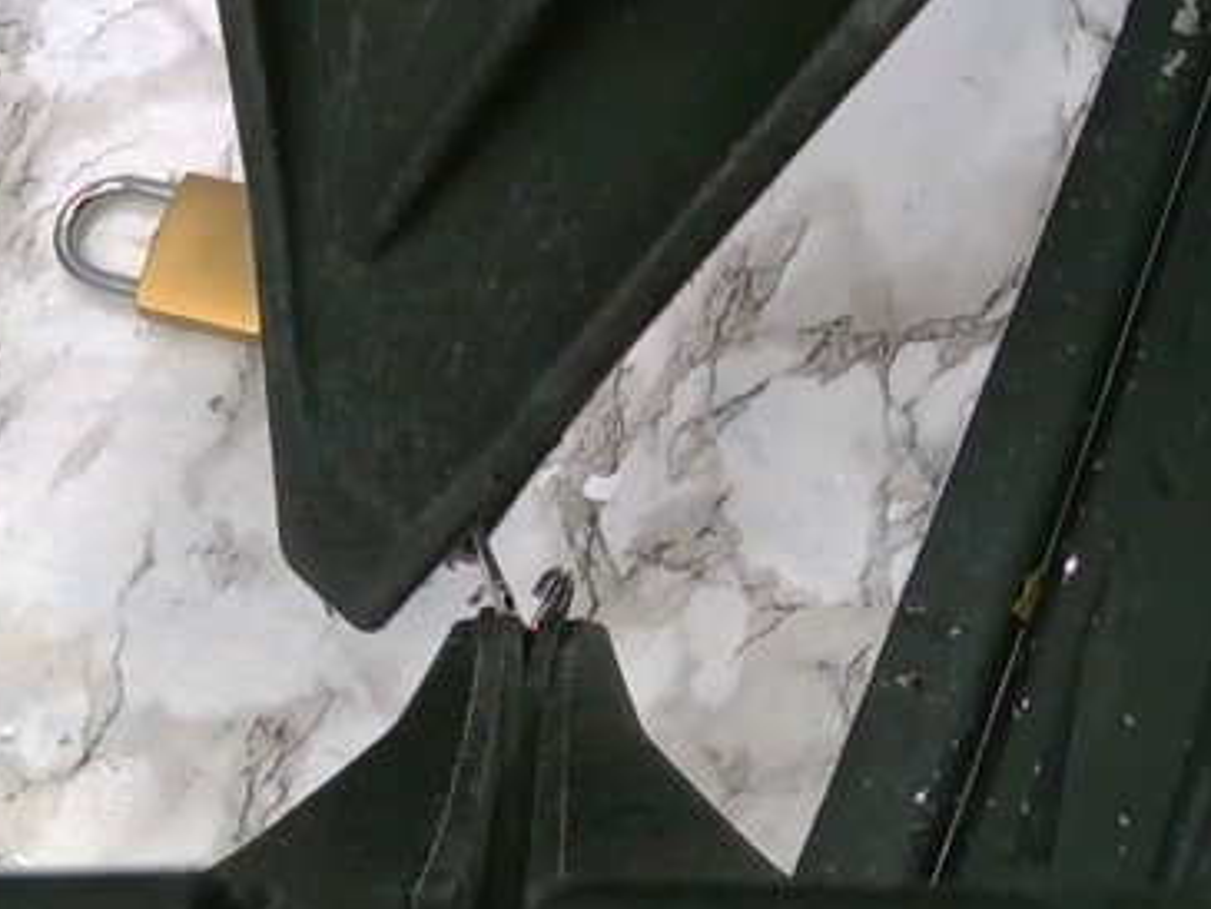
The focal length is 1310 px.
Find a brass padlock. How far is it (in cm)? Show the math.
Location: (197, 277)
Endpoints: (149, 317), (180, 181)
Span in pixels = sqrt((180 - 149)^2 + (317 - 181)^2) = 139 px
Real span: about 3.4 cm
Depth = focal length * real span / span in pixels = 1310 * 3.4 / 139 = 32.0 cm
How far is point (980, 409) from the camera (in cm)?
31.0
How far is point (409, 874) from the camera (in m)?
0.077
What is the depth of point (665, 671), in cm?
28.8
